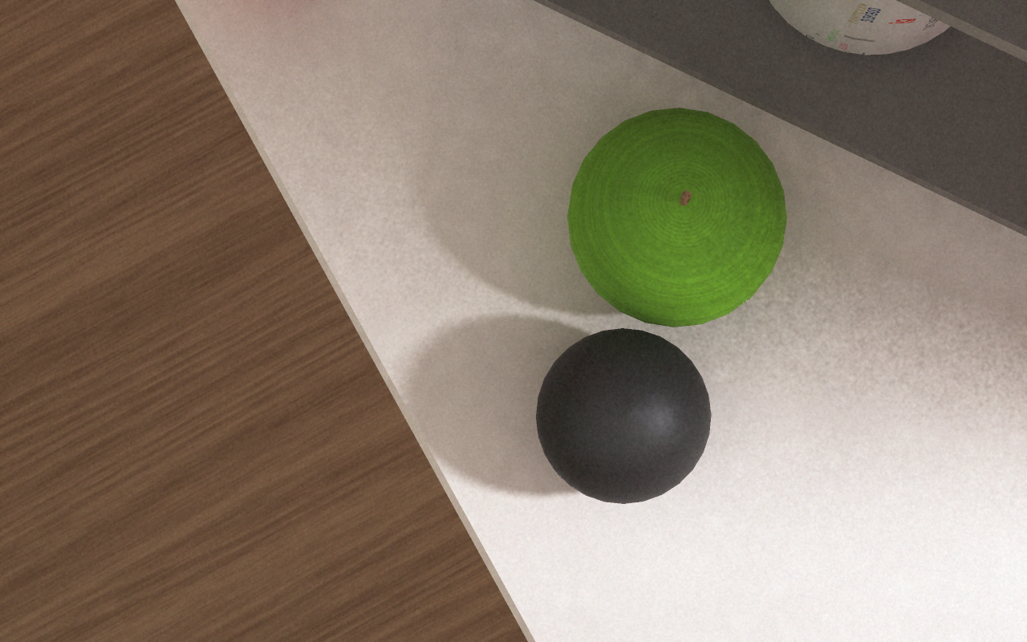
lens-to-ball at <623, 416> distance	63.5 cm
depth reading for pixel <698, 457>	65.4 cm
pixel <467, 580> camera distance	143.4 cm
